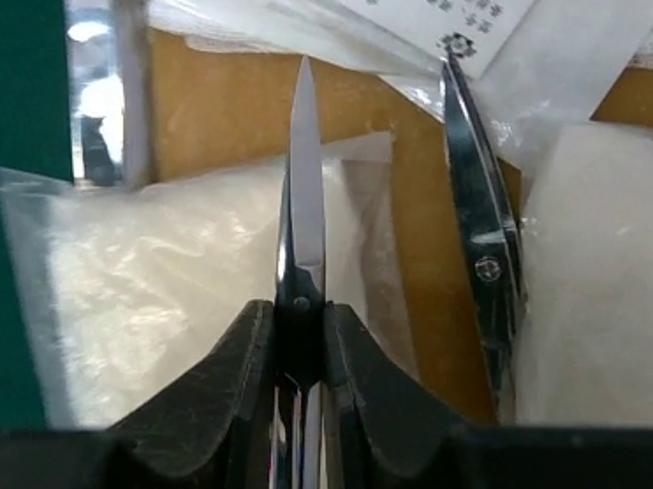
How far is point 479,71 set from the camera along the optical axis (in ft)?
0.50

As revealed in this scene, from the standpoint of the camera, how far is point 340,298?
0.543 feet

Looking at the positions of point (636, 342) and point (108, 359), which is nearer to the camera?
point (636, 342)

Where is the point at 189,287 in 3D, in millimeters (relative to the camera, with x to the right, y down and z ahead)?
(-33, 10, 166)

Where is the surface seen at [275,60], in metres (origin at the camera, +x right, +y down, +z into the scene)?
(-0.013, -0.045, 0.168)

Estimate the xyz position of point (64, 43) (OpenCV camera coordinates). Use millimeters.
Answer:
(-73, -56, 187)

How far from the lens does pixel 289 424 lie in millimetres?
137

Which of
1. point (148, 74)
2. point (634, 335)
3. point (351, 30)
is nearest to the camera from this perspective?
point (634, 335)

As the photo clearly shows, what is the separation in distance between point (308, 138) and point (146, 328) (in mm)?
67

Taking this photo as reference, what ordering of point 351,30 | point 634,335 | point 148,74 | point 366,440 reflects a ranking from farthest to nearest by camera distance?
point 148,74 > point 351,30 > point 634,335 > point 366,440

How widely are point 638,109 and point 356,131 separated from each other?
0.204 feet

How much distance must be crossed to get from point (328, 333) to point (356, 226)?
4.5 cm

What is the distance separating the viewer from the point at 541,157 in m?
0.15

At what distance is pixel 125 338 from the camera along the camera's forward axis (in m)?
0.17

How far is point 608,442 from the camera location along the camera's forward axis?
0.03 m

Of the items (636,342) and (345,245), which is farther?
(345,245)

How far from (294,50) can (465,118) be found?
0.141ft

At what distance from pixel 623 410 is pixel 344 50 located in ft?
0.31

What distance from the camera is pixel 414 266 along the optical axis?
0.547 feet

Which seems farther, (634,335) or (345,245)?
(345,245)

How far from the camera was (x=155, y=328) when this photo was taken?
0.17 meters

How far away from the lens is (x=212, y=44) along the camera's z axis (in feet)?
0.56

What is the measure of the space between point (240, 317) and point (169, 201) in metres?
0.05
